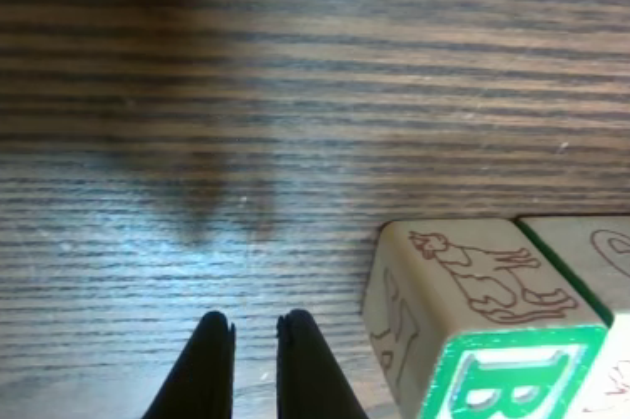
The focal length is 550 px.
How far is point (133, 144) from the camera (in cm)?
9.5
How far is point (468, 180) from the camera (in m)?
0.108
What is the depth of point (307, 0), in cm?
8.7
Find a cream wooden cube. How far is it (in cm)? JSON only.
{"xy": [486, 331], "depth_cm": 8.7}
